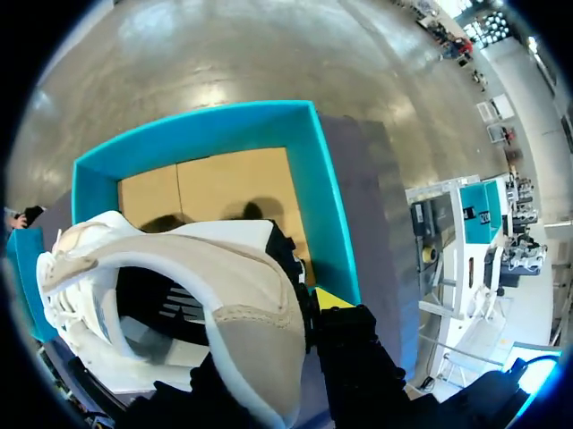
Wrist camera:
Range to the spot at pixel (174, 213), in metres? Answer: 0.275 m
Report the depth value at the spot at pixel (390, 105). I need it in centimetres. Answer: 158.1 cm
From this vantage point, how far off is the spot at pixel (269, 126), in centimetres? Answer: 25.7 cm
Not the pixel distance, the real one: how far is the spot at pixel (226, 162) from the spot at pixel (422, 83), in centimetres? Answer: 335.0 cm
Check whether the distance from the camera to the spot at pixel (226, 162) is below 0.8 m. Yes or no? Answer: yes
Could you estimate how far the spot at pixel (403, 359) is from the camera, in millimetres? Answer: 446 mm
